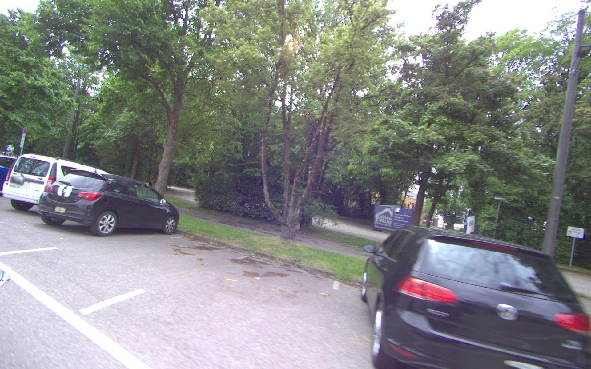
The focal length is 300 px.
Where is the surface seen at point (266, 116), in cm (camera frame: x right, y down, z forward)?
(-90, -218, 905)

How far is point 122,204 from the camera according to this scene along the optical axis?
769cm

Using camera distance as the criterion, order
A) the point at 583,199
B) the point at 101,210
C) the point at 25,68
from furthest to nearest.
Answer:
the point at 25,68 > the point at 583,199 > the point at 101,210

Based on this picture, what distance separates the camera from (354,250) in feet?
40.0

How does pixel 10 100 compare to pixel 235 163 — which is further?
pixel 10 100

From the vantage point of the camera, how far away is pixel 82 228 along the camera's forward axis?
7965mm

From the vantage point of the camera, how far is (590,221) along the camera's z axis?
19.1m

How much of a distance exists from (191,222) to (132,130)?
10.5 meters

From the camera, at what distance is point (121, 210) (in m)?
7.62

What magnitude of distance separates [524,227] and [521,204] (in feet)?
4.30

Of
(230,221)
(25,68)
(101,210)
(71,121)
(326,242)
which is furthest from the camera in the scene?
(71,121)

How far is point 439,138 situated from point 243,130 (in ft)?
38.8

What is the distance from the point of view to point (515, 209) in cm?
1806

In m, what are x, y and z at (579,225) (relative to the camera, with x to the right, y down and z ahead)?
(16.08, 1.79, 17.27)

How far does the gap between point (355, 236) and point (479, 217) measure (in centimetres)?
975

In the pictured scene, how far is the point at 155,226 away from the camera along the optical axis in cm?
916

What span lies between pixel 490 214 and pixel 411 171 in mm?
10586

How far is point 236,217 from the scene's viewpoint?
57.9ft

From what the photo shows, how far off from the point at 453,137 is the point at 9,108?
96.2ft

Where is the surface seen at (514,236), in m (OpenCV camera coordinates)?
(12.63, 2.42, 17.59)

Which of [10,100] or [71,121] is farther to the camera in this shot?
[71,121]

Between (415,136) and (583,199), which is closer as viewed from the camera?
(415,136)

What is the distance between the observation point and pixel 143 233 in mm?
9051
